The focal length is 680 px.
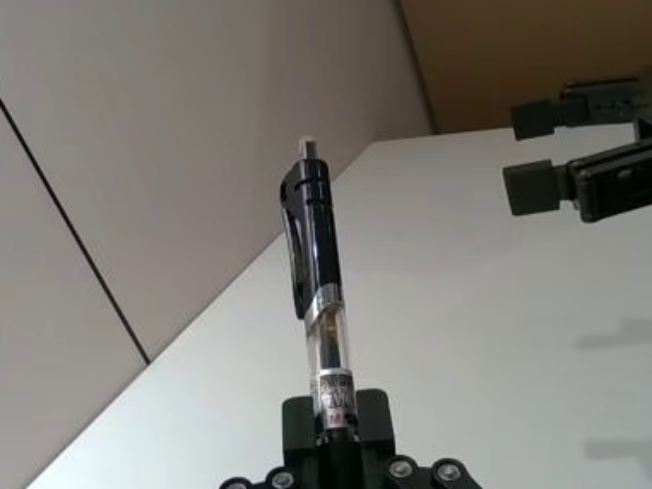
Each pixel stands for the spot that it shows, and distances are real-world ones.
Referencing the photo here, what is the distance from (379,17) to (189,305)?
44.7 cm

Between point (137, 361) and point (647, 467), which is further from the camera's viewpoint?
point (137, 361)

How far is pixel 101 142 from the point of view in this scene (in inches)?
21.54

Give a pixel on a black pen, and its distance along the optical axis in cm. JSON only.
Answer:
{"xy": [317, 276], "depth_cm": 18.3}

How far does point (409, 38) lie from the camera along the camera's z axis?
0.90 meters

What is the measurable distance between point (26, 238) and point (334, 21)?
0.44 meters

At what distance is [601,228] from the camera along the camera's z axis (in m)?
0.54

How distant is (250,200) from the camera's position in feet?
2.27

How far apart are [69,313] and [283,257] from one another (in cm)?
22.3

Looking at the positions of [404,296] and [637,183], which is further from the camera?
[404,296]

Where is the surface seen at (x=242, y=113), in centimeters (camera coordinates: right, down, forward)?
(-8.5, -13.2, 67.3)

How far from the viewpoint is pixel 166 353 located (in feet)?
1.93

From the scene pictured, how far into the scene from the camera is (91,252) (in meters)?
0.54

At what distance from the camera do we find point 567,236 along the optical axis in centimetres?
54.7

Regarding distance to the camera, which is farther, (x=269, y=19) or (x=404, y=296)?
(x=269, y=19)

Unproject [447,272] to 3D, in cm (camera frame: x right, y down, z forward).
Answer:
(9.9, 2.3, 56.1)

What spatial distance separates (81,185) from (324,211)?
1.295 feet

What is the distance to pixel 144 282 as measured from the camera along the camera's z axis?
586 millimetres
